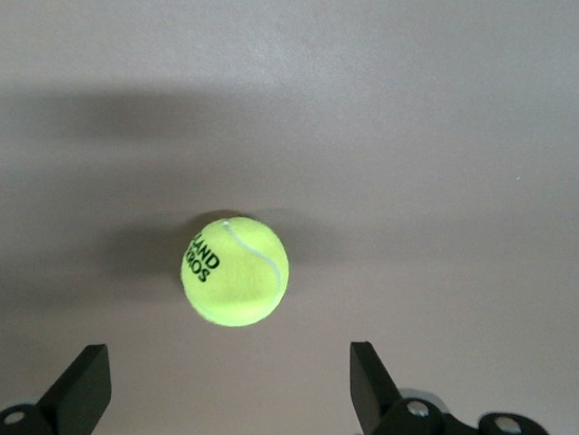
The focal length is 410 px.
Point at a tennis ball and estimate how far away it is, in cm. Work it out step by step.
Location: (235, 264)
Opposite edges: (234, 218), (234, 326)
Apparent size = 326 - 218 = 108 px
Real size ~ 6.5 cm
Distance = focal length * real size / apparent size = 410 * 6.5 / 108 = 24.7 cm
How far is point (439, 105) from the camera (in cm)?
27.8
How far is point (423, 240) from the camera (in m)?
0.30
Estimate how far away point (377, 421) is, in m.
0.11
